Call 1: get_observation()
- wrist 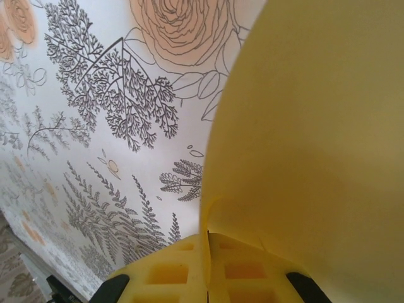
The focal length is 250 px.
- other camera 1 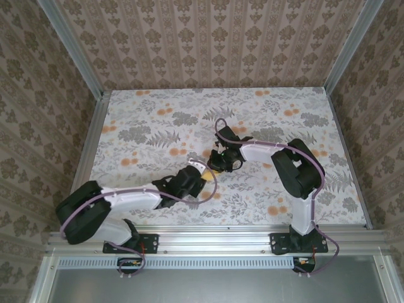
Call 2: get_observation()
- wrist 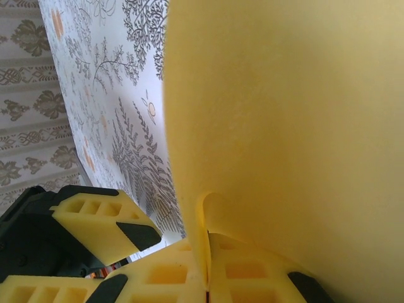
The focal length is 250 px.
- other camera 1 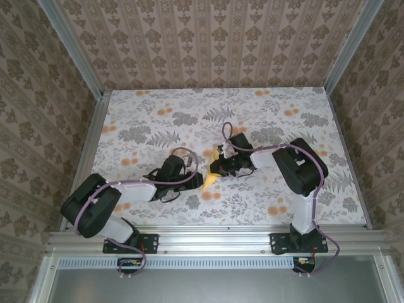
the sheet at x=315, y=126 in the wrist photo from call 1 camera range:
59 mm.
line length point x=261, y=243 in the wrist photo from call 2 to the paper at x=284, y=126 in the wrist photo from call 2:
42 mm.
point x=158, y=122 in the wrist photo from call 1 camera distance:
96 mm.
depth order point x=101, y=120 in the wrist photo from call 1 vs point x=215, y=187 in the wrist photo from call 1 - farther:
Point x=101, y=120 in the wrist photo from call 1.
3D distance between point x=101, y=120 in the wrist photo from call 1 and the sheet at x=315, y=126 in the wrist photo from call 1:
98 mm.
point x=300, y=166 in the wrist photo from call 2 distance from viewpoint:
65 mm.
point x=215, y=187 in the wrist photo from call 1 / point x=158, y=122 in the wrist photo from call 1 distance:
34 mm.
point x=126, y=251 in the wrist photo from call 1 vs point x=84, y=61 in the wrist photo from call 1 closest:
Point x=84, y=61 in the wrist photo from call 1.
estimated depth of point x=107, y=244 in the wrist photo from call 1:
188 mm.
